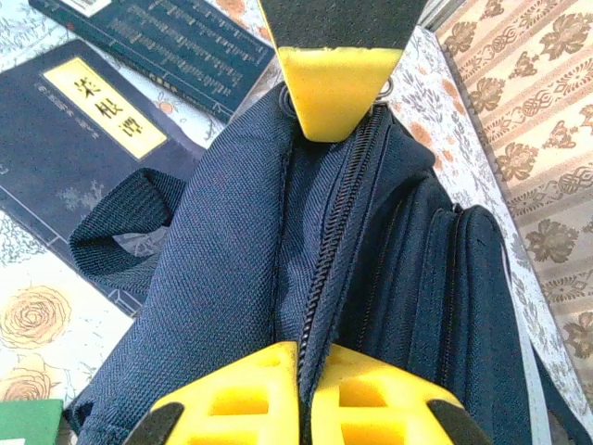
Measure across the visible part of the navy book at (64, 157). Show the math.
Actual size ≈ 13.3 cm
Edge pixels: (11, 215), (131, 84)
Size in pixels = √((131 - 11)² + (215 - 84)²) = 178 px
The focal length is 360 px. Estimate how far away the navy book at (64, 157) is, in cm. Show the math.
Depth = focal length × actual size / size in pixels = 360 × 13.3 / 178 = 26.9 cm
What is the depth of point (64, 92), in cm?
26.6
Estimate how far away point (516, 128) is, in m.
0.597
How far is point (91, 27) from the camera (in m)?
0.302
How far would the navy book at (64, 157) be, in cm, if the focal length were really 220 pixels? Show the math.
Depth = focal length × actual size / size in pixels = 220 × 13.3 / 178 = 16.4 cm
